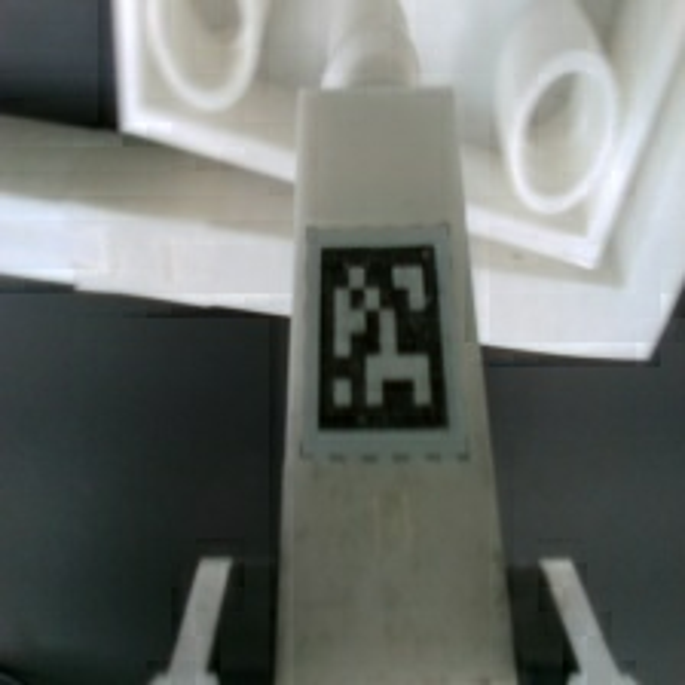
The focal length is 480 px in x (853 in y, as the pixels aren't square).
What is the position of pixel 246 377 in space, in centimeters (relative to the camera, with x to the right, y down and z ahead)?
(-5.1, 1.1, 24.1)

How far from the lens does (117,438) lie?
26.1cm

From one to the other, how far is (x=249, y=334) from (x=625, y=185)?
0.158m

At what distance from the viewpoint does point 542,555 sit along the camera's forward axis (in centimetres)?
28.8

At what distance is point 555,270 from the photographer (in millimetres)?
178

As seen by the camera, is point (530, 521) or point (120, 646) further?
point (120, 646)

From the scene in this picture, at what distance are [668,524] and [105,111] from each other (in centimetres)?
30.8

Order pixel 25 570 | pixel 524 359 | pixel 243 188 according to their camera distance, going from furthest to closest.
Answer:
1. pixel 25 570
2. pixel 524 359
3. pixel 243 188

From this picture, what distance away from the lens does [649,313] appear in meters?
0.180

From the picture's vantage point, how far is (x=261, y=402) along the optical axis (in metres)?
0.247

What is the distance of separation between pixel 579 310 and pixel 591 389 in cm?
6.7

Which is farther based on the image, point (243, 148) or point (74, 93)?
point (74, 93)

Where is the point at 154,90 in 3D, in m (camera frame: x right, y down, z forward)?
(-0.062, -0.045, 0.156)

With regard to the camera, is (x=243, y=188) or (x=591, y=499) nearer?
(x=243, y=188)

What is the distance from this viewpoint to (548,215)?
172 mm

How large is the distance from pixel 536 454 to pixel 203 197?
0.182 meters

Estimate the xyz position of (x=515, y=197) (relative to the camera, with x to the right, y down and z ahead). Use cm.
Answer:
(6.1, -2.8, 17.5)

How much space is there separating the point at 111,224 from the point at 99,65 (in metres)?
0.036

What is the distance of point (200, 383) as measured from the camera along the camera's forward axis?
24.3 cm

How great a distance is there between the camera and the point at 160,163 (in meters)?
0.185

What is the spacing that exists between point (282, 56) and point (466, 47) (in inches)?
2.61

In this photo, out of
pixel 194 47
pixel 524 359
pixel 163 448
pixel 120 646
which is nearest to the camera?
pixel 194 47

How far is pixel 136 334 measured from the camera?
0.232 meters
